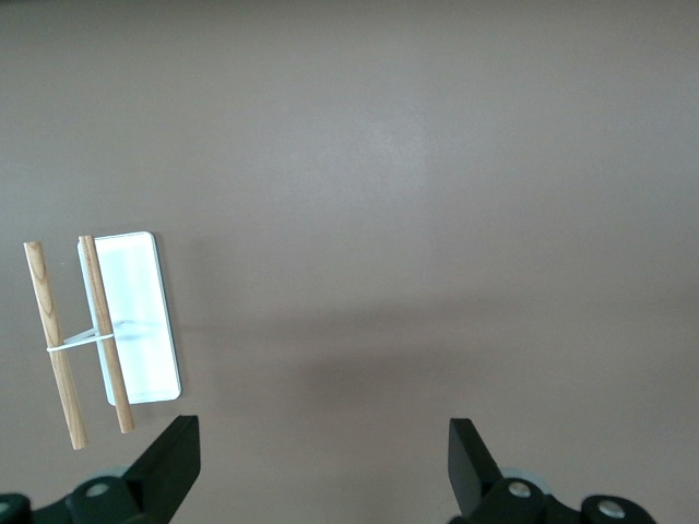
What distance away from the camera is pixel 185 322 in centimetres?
59.2

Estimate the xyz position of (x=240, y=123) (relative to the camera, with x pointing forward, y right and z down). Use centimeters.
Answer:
(55.8, -14.8, -18.9)

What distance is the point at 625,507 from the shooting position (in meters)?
0.095

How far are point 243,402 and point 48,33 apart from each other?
0.560m

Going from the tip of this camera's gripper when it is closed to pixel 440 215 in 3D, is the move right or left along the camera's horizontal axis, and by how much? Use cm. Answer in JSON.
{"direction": "right", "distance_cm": 12.7}

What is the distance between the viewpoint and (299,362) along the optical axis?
1.944 ft

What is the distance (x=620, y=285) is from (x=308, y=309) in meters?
0.421

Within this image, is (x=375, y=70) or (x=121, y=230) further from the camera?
(x=121, y=230)

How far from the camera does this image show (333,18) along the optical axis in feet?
1.764

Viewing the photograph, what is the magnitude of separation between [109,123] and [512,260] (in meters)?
0.571

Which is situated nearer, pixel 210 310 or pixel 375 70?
pixel 375 70

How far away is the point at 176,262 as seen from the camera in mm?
583

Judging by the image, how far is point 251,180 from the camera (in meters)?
0.566

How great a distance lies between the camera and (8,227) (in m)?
0.586

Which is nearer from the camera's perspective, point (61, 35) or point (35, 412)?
point (61, 35)

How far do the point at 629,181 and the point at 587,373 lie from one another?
10.35 inches

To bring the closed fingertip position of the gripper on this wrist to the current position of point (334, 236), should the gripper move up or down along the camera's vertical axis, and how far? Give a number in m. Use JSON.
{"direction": "up", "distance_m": 0.103}

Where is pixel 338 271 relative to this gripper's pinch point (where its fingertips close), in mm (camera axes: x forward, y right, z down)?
(411, -10, -56)

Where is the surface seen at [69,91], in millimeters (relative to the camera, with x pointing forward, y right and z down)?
(562, -380, -236)

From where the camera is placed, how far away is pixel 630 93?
1.750 ft

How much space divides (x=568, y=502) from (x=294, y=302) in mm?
484

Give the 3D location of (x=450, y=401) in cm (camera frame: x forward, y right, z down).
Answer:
(59.0, 13.6, 18.8)

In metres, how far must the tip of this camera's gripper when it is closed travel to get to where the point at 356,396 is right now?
0.447

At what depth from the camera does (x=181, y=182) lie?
0.570m

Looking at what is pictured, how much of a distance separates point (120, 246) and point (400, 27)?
1.549 feet
